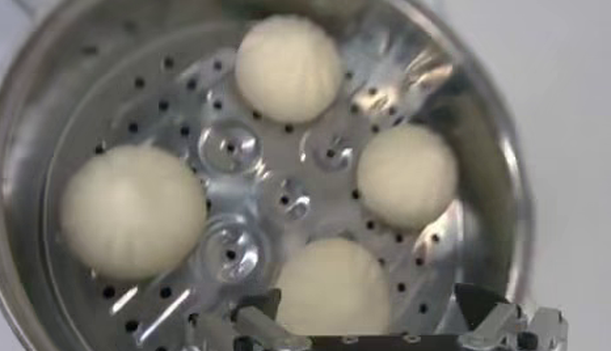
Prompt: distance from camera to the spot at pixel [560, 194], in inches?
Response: The spot at pixel [560, 194] sits about 17.3 in away.

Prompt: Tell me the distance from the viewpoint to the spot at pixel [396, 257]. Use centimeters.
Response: Close to 28.8 cm.

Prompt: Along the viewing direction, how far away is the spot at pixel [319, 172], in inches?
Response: It's about 11.8 in away.

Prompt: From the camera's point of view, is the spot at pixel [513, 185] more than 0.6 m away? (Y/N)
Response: N

